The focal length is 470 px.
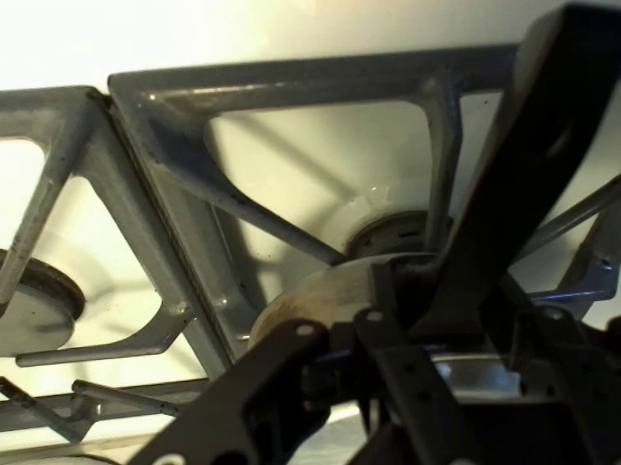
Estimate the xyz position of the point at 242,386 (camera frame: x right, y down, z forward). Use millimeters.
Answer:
(-14, 32, 99)

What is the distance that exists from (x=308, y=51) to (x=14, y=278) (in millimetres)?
147

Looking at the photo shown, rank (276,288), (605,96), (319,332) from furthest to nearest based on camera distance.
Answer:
(276,288)
(319,332)
(605,96)

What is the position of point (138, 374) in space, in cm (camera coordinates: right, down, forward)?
(-12.1, 10.1, 34.8)

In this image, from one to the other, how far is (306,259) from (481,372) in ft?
0.456

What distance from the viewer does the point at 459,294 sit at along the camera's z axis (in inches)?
5.16

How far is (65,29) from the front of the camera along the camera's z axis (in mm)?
153

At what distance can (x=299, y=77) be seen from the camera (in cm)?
16.3

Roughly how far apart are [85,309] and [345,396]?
0.229 m

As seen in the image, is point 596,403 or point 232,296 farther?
point 232,296

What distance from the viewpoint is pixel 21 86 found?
0.547ft

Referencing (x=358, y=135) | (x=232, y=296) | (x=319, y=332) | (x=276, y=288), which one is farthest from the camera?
(x=276, y=288)

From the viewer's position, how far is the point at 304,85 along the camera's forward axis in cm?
16.3

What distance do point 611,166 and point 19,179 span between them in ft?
0.880

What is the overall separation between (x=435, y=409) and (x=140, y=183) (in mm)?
153

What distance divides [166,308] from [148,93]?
0.131 m

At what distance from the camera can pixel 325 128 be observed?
204 mm

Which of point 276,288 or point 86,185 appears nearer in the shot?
point 86,185

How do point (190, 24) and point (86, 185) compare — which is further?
point (86, 185)

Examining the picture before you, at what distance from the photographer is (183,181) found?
16.7cm

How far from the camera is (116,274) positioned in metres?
0.277

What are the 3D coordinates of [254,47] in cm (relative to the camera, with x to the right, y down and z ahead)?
(-1.8, -6.1, 16.0)

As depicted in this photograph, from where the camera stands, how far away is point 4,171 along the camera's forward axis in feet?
0.709
